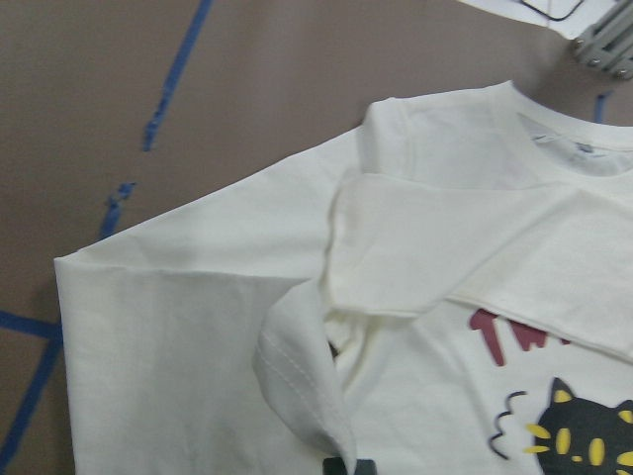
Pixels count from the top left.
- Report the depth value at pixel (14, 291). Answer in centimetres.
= 30.8
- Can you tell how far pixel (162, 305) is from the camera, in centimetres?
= 32.3
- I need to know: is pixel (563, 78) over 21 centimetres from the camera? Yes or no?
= Yes
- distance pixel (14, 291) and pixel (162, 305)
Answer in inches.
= 3.8
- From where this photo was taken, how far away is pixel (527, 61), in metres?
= 0.466
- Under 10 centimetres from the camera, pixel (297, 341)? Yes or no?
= No
